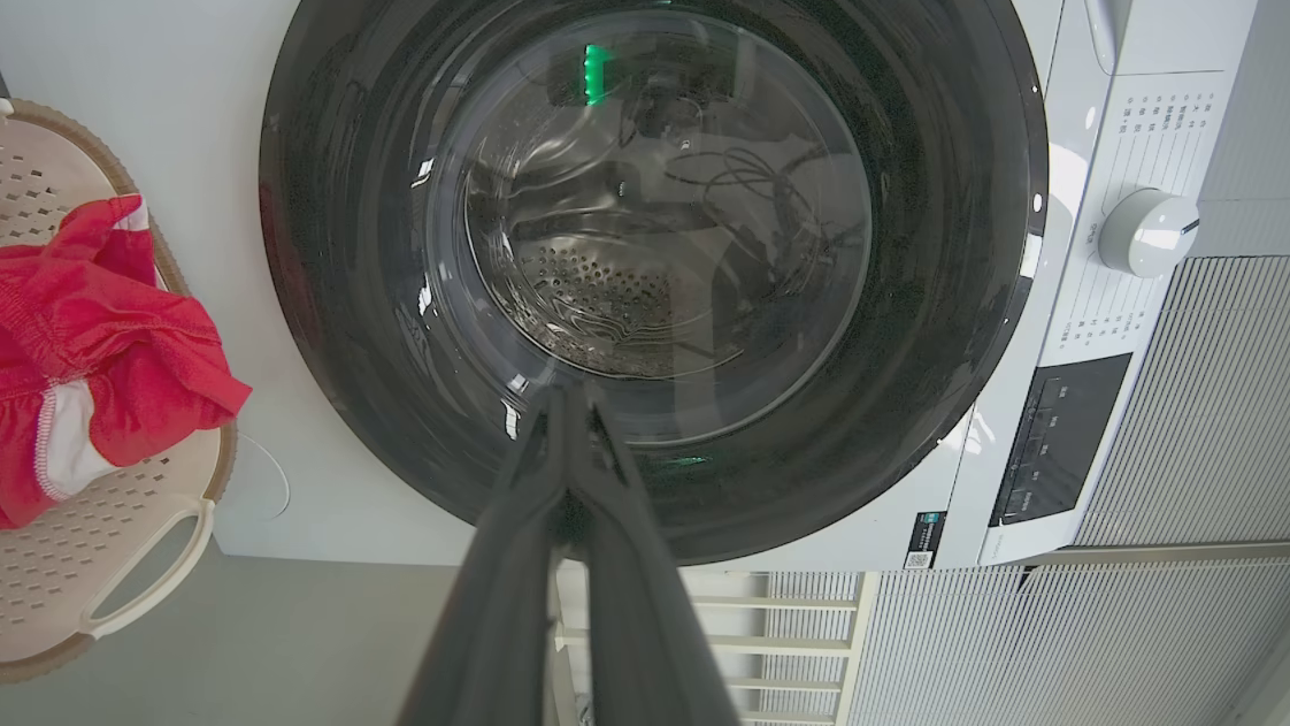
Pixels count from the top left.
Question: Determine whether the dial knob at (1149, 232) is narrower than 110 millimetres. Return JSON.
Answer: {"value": true}

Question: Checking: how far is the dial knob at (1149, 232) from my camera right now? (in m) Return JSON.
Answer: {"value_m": 0.299}

